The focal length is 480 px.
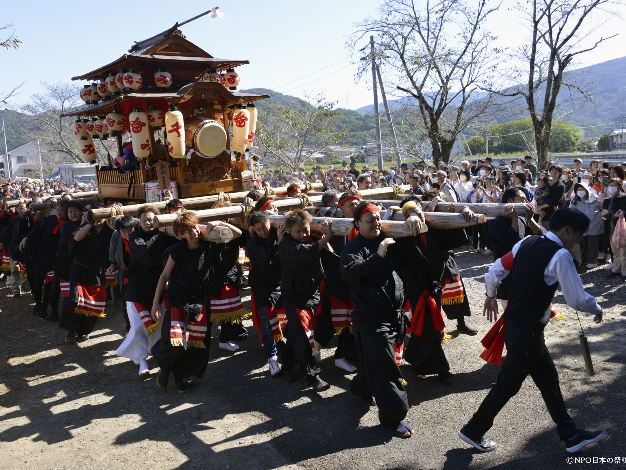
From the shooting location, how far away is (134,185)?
8353mm

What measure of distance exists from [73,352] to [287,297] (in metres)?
3.52

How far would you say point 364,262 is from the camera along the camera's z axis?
138 inches

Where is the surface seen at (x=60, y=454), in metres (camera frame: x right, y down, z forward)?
(-2.08, 1.81, 3.97)

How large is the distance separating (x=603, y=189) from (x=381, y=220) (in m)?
5.87

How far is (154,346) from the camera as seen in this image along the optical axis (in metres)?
4.99

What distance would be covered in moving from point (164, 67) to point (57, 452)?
6.48 metres

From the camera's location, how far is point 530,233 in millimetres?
5321

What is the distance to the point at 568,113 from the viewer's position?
14.6 m

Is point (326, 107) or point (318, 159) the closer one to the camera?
point (326, 107)

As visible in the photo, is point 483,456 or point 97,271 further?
point 97,271

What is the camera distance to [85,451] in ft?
13.1

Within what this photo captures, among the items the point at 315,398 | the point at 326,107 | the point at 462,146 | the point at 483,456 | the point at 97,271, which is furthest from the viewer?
the point at 462,146

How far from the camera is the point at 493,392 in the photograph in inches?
132

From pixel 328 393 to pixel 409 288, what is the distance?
4.19 ft

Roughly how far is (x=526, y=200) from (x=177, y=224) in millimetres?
3725

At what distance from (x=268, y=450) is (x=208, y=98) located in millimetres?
5808

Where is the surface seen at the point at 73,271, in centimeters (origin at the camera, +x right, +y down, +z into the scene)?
(-322, 49, 647)

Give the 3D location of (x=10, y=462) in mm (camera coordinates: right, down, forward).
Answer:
(-2459, 1847, 3915)

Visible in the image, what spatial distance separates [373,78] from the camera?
653 inches

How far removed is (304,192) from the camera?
732cm

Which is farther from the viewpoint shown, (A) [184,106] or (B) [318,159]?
(B) [318,159]

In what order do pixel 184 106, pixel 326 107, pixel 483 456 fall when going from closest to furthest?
pixel 483 456, pixel 184 106, pixel 326 107
